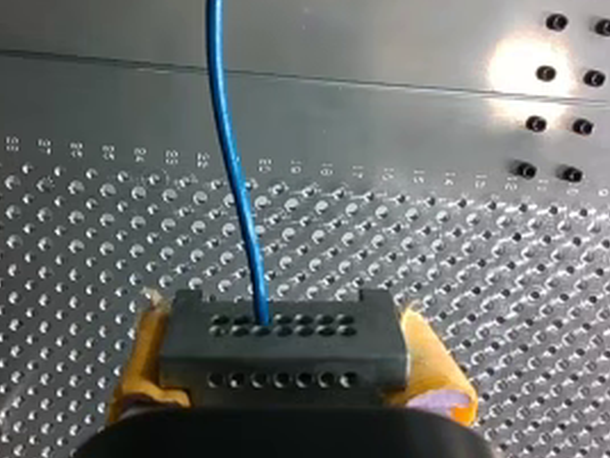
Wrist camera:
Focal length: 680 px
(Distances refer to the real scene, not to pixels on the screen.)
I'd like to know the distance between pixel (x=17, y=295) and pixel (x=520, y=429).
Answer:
Looks like 37.0 centimetres.
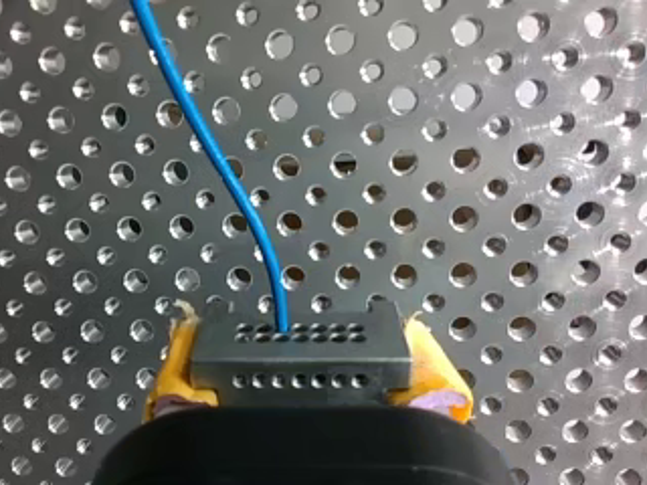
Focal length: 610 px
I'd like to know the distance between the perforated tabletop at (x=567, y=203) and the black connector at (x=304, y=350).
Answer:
Looks like 12.7 centimetres.
